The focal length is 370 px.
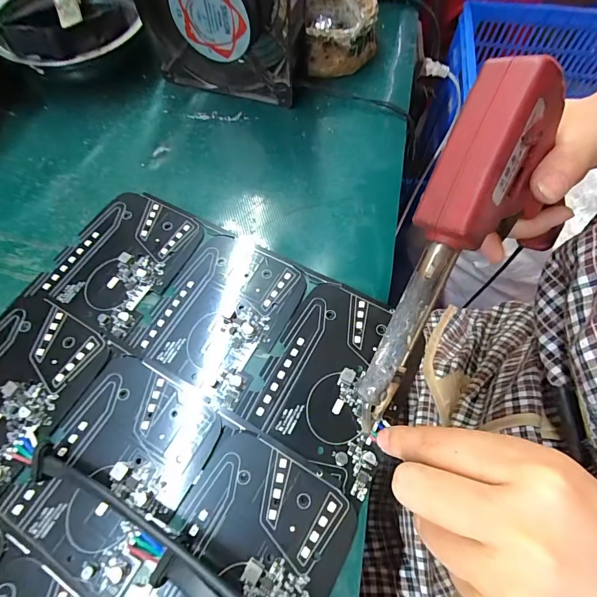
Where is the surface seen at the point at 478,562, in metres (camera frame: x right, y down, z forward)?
(0.060, 0.089, 0.123)

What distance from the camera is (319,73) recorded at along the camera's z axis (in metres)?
0.316

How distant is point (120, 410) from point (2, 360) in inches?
3.17

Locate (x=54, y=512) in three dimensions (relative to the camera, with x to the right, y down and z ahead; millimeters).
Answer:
(-119, 105, 180)

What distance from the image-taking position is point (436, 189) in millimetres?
164

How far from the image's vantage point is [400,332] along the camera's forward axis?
0.171 m

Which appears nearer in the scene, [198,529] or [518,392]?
[198,529]

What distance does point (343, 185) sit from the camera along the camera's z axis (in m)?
0.271

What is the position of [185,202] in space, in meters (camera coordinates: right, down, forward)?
(-0.082, -0.070, 0.266)

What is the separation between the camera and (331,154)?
283 millimetres

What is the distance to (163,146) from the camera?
0.941 feet

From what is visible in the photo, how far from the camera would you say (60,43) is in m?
0.267

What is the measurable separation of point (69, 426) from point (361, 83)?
33.6cm

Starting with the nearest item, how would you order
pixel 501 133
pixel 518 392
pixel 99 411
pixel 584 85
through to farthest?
pixel 501 133
pixel 99 411
pixel 518 392
pixel 584 85

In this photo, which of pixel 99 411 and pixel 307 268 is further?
pixel 307 268

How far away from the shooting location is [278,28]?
29.5 cm

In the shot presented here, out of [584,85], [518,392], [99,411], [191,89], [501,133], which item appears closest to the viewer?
[501,133]

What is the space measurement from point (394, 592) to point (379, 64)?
423 mm

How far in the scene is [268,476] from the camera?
0.184 meters

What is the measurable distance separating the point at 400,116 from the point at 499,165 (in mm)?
178

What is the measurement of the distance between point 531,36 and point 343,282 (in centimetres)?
124.7

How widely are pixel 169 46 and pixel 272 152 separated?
0.120 m

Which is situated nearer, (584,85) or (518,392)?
(518,392)
